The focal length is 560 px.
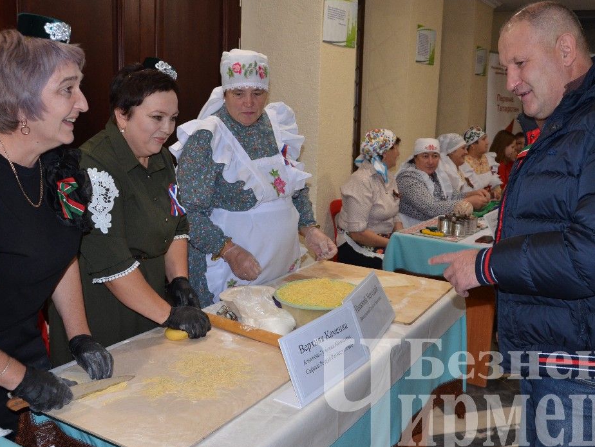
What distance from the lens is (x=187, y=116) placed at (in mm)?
3548

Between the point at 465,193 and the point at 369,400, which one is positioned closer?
the point at 369,400

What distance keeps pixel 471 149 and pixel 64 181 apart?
4.76 metres

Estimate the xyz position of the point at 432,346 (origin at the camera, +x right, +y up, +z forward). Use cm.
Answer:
(44, -40, 181)

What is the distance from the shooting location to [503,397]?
3.03 metres

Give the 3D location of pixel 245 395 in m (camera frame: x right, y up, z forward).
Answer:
(-0.11, -0.36, 1.18)

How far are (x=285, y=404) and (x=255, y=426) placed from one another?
0.10 m

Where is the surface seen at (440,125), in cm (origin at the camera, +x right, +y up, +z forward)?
(186, 127, 717)

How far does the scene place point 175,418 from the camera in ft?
3.60

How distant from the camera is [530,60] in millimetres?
1317

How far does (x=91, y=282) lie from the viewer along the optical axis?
1633 millimetres

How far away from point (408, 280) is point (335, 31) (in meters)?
2.41

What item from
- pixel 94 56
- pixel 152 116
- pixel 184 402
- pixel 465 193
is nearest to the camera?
pixel 184 402

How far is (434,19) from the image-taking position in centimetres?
571

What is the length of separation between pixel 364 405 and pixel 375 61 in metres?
4.55

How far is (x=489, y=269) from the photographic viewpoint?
1288 millimetres

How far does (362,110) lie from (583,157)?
176 inches

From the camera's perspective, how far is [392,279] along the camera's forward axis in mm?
2001

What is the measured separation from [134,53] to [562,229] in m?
2.62

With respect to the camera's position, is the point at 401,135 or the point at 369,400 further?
the point at 401,135

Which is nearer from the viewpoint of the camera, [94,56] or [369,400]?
[369,400]

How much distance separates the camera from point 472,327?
317cm

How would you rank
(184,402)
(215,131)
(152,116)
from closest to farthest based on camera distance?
(184,402), (152,116), (215,131)
